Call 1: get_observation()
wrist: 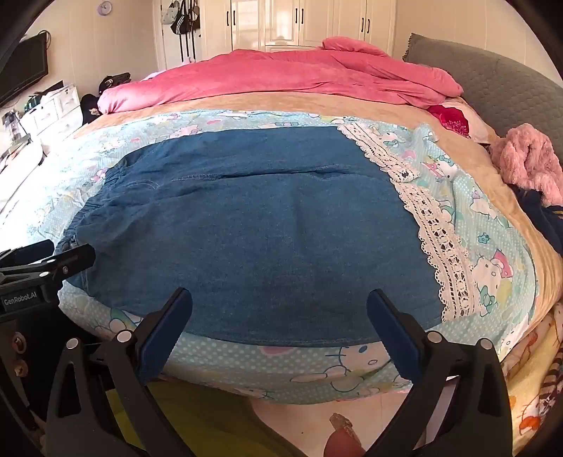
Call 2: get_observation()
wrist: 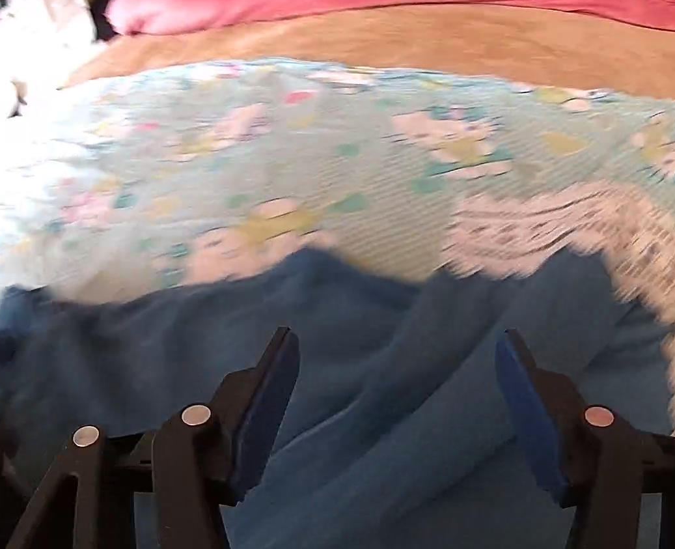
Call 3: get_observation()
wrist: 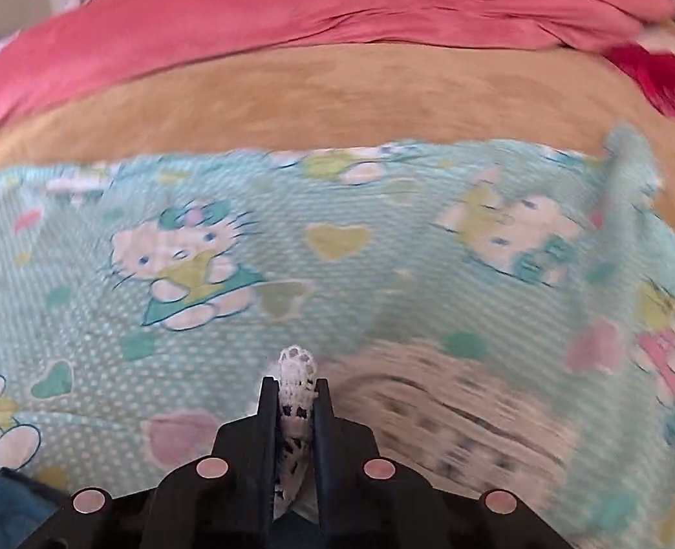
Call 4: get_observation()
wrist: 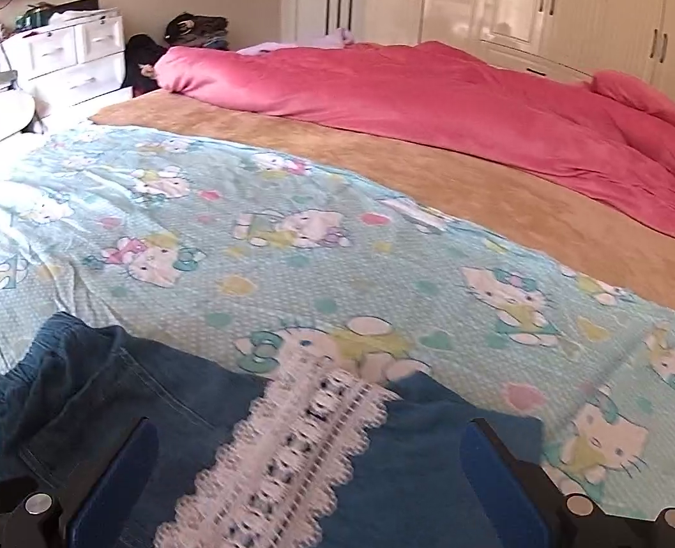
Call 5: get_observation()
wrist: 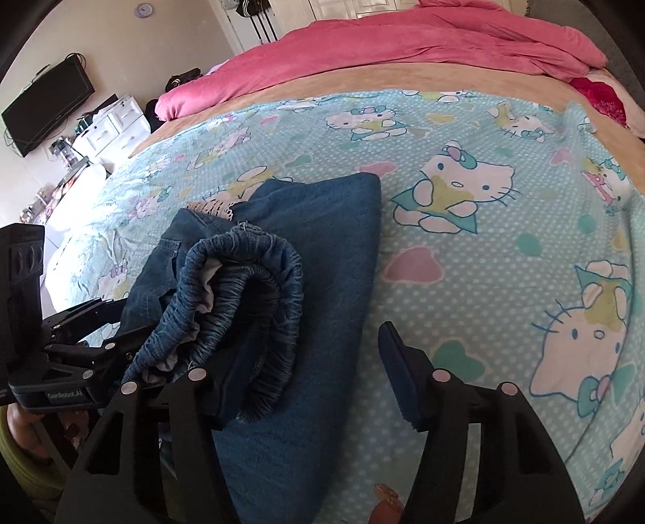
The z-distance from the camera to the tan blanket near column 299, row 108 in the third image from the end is 368 mm.
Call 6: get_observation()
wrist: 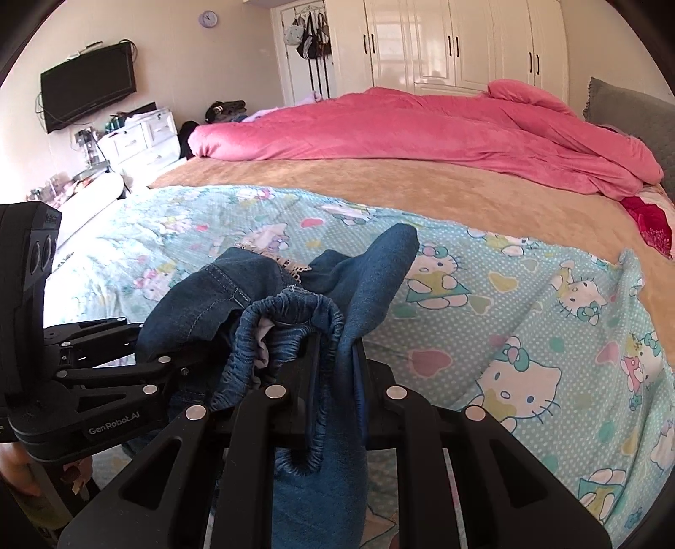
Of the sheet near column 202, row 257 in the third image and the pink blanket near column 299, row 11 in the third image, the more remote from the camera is the pink blanket.
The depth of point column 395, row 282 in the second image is 219 mm.
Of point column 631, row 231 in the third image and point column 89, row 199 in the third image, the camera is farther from point column 89, row 199 in the third image.
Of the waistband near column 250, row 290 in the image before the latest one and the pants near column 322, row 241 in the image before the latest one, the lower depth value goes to the waistband.
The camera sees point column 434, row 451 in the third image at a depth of 154 mm.
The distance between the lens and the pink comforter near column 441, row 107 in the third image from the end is 707 mm.
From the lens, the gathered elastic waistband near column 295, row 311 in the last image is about 124 mm away.
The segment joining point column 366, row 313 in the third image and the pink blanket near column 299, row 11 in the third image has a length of 531 mm.
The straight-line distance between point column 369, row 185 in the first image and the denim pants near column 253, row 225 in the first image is 157 mm.
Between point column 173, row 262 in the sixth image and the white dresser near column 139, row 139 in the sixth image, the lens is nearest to point column 173, row 262 in the sixth image.
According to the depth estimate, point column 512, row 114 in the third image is 369 mm from the camera.
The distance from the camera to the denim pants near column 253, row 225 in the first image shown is 210 mm.
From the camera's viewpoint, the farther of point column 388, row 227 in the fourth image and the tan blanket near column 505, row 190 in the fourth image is the tan blanket near column 505, row 190 in the fourth image.
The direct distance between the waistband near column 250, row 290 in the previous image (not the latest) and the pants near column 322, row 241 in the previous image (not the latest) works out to 53 mm.
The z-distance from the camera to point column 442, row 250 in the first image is 189 mm.
